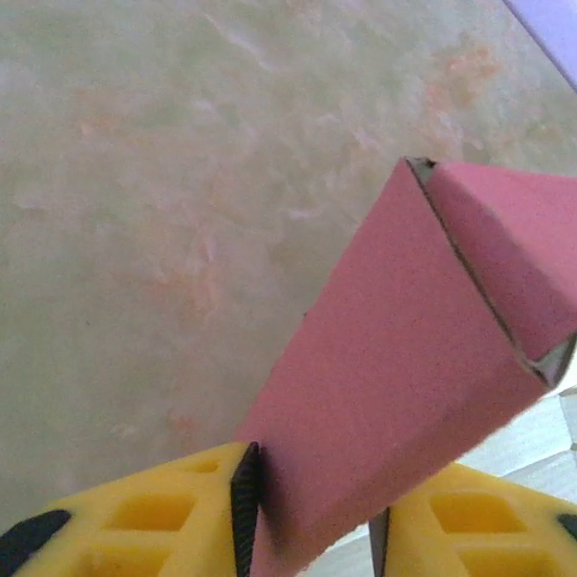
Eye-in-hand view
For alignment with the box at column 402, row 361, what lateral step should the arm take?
1.2 cm to the right

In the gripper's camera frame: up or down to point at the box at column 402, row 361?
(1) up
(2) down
(1)

